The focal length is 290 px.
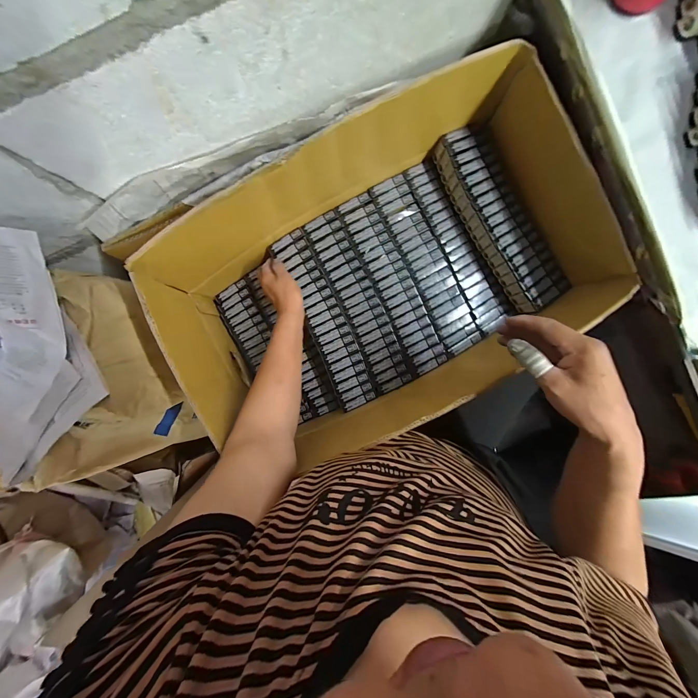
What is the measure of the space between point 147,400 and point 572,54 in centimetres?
73.0

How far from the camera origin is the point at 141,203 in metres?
0.433

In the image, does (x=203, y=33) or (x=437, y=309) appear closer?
(x=203, y=33)

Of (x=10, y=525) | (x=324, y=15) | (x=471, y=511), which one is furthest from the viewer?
(x=10, y=525)

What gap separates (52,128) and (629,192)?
25.19 inches

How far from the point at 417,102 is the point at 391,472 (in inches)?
18.55

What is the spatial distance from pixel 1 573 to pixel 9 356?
395 mm

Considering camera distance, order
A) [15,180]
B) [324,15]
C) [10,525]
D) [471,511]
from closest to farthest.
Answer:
1. [471,511]
2. [324,15]
3. [15,180]
4. [10,525]

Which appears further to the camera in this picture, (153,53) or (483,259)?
(483,259)

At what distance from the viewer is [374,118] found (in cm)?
38.4

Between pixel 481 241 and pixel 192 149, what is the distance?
1.551ft

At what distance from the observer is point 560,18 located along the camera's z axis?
336 mm

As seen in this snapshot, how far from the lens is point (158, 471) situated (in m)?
0.756

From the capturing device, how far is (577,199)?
16.21 inches

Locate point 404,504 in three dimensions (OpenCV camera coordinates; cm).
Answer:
(5.0, 14.1, 26.6)

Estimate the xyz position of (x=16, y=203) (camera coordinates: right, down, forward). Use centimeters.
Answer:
(-41.2, -18.1, 36.4)

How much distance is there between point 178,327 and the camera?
1.338 feet

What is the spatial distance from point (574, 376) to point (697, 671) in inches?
37.04

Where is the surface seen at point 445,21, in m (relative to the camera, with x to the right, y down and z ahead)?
(0.120, -0.406, 0.363)

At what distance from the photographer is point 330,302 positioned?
552mm

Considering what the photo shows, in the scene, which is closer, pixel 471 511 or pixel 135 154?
pixel 471 511

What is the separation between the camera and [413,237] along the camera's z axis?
1.806 feet

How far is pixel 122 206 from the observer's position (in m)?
0.430
